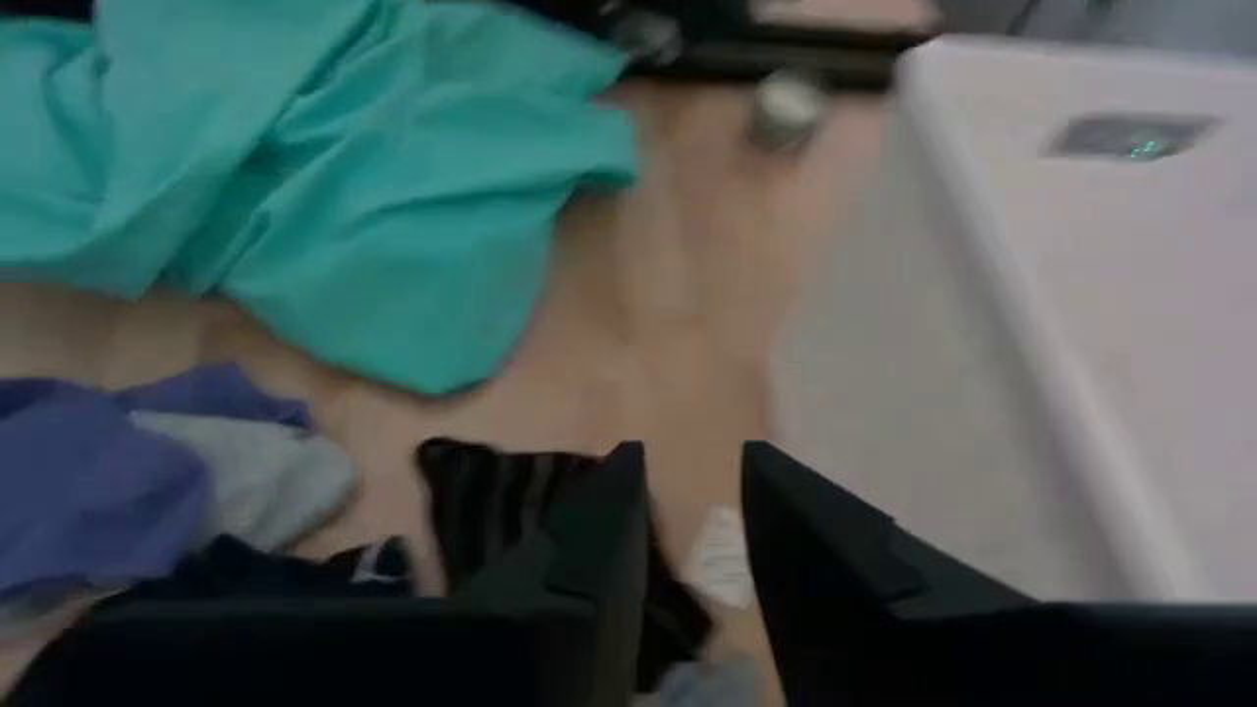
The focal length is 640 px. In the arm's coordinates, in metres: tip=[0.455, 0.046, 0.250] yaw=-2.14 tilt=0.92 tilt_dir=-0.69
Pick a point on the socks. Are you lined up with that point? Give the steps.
Socks: pixel (501, 499)
Spot straight below the gripper: (575, 648)
Offset right in the image ≈ -0.045 m
Offset up in the image ≈ 0.071 m
Image right, in the arm's axes = (cos(yaw), sin(yaw)) = (cos(-2.14), sin(-2.14)) = (-0.539, -0.842)
Image up, in the arm's axes = (-sin(yaw), cos(yaw)) = (0.842, -0.539)
Move = offset right · image right + offset up · image up = -0.045 · (-0.539, -0.842) + 0.071 · (0.842, -0.539) = (0.084, 0.000) m
Goal = tip + move = (0.455, 0.046) + (0.084, 0.000) = (0.539, 0.046) m
Distance to move = √(0.084² + 0.000²) = 0.084 m
Lined up (within 0.02 m)? 0.084 ≥ 0.02, so no
